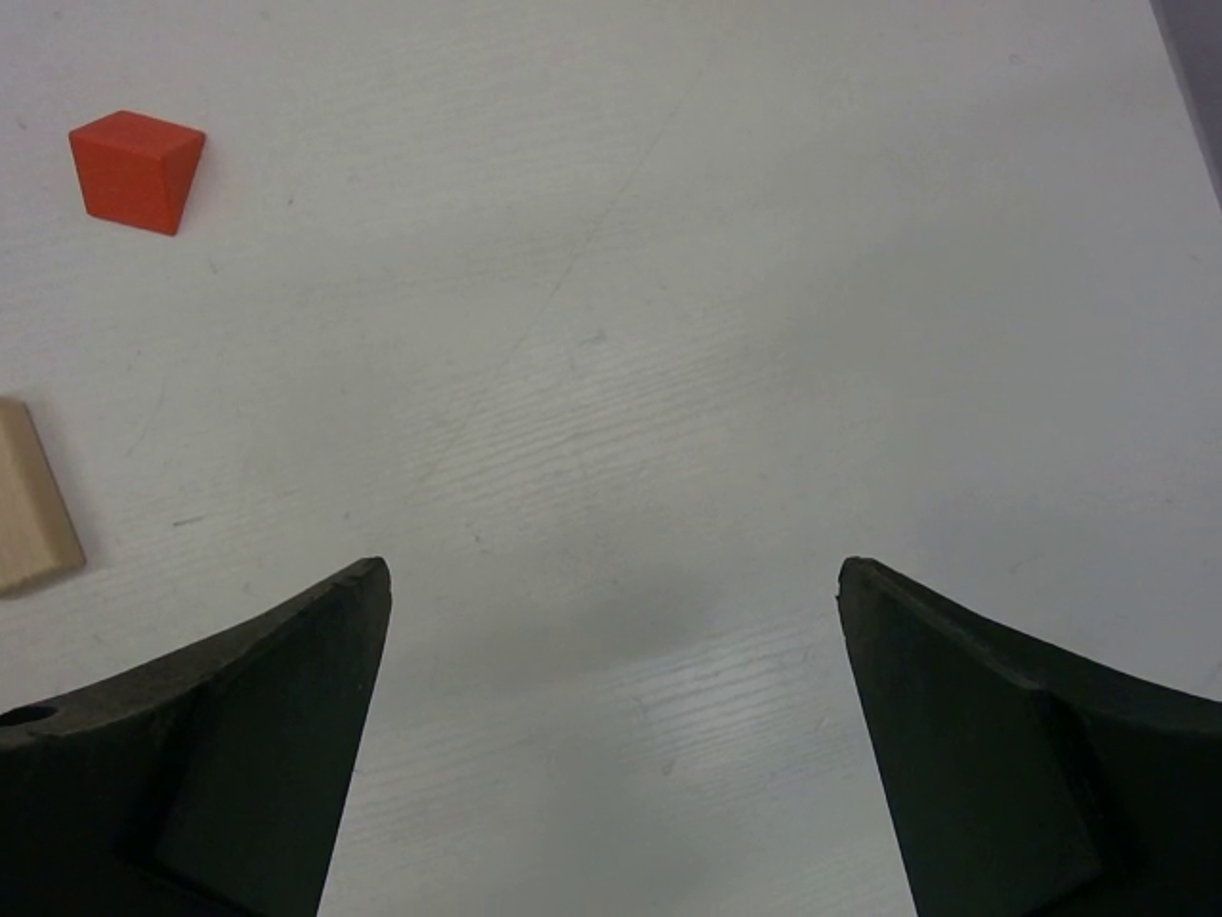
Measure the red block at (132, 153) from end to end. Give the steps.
Real size ≈ 3.6 cm
Opposite edges: (114, 220), (143, 116)
Size in the image = √((143 - 114)² + (220 - 116)²) = 108 px
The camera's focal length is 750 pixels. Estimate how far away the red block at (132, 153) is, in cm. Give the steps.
Depth = focal length · real size / size in the image = 750 · 3.6 / 108 = 25.0 cm
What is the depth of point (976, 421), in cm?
26.2
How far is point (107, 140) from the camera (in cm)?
23.1
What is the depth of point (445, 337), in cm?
25.3
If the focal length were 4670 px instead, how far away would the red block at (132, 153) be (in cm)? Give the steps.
Depth = focal length · real size / size in the image = 4670 · 3.6 / 108 = 155.7 cm
